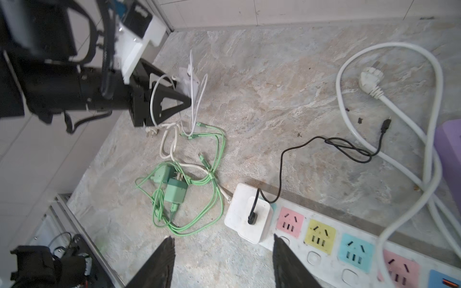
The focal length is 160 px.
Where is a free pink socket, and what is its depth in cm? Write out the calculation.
Location: (290, 222)
Edges: (286, 232), (294, 211)
Span in the image = sqrt((294 - 286)^2 + (232 - 211)^2) = 22 px
Actual span ≈ 3.3 cm
Depth = focal length * actual span / span in the image = 160 * 3.3 / 22 = 24.0 cm
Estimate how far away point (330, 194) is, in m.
0.27
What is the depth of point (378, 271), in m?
0.20
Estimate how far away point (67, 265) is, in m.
0.36
